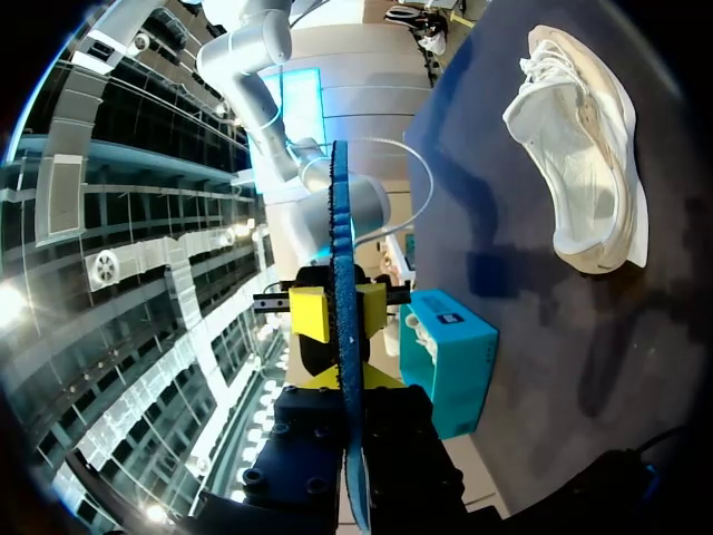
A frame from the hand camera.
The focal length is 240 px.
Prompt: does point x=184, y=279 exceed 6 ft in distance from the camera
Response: yes

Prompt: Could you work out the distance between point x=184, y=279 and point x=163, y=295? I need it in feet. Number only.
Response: 2.4

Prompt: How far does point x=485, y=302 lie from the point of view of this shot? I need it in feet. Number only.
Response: 1.5

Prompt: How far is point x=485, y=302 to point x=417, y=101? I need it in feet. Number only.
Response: 7.3

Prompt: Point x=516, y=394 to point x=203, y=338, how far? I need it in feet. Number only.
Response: 19.7

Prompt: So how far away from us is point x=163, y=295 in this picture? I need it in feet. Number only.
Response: 13.5

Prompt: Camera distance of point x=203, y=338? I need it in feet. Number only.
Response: 15.3

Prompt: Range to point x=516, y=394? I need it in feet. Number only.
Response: 1.0

